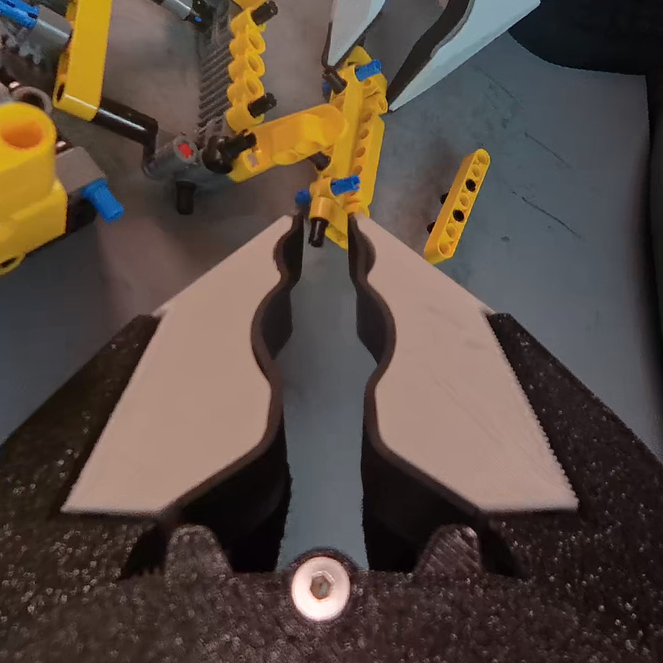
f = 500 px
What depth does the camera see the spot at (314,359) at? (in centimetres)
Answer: Around 16.1 centimetres.
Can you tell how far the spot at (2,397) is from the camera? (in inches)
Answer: Roughly 4.7 inches.
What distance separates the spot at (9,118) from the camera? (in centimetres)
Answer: Roughly 6.2 centimetres.
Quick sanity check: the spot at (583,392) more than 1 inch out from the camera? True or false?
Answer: true
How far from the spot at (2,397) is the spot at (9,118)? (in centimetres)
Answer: Looks like 7.9 centimetres.
